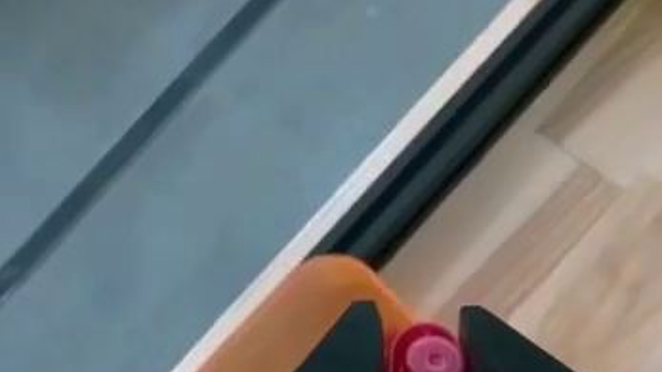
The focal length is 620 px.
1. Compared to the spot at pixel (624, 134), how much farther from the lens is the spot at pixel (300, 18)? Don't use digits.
four feet
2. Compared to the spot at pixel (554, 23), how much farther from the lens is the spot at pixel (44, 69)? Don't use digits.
five feet
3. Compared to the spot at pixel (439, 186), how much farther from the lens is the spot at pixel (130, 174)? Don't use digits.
four feet
